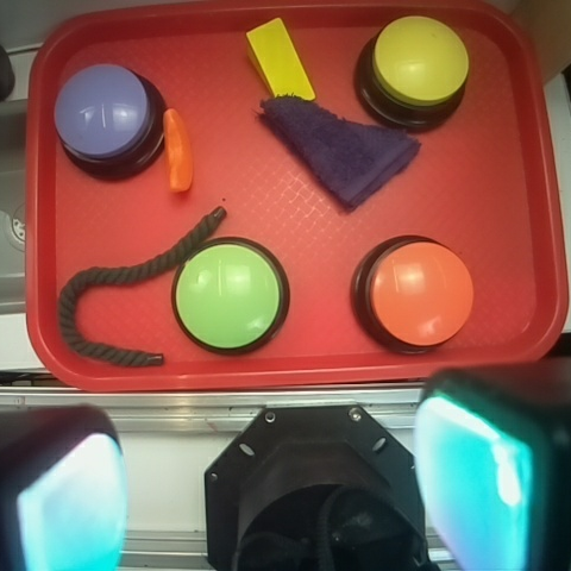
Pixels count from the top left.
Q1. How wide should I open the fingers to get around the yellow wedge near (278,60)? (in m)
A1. Approx. 0.034 metres.

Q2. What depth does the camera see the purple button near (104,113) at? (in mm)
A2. Approx. 279 millimetres.

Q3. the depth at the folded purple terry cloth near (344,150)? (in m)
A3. Approx. 0.286 metres.

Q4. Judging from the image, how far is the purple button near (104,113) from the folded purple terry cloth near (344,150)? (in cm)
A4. Approx. 17.8 centimetres.

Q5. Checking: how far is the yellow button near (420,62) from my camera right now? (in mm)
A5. Approx. 276 millimetres.

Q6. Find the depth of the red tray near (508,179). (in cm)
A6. Approx. 30.8 centimetres.

